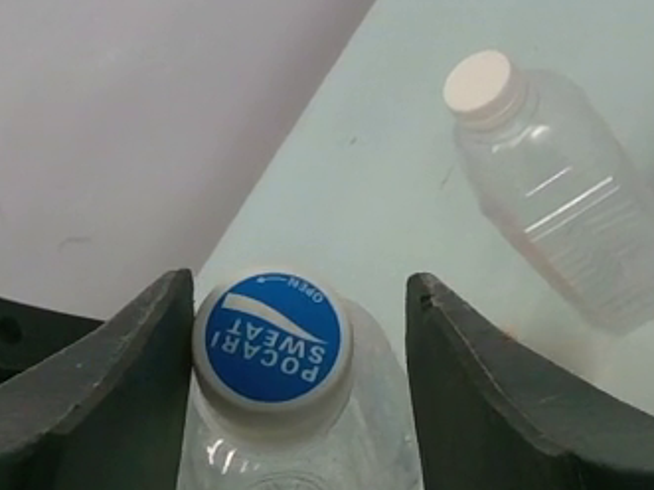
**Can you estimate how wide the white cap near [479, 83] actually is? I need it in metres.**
About 0.037 metres across.

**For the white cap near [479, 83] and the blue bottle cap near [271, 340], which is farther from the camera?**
It would be the white cap.

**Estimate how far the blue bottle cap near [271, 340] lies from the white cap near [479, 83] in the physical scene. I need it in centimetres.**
It's about 27.5 centimetres.

